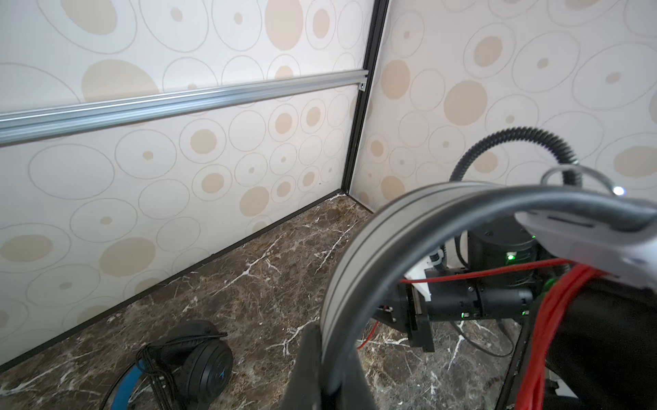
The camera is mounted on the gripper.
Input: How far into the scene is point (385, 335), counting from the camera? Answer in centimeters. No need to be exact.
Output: 58cm
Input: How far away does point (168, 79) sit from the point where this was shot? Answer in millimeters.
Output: 430mm
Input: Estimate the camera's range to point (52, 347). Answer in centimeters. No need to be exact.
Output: 48cm
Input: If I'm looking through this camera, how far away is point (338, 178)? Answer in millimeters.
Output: 1003mm
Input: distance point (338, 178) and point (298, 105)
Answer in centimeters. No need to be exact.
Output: 40cm
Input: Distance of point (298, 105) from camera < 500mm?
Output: No
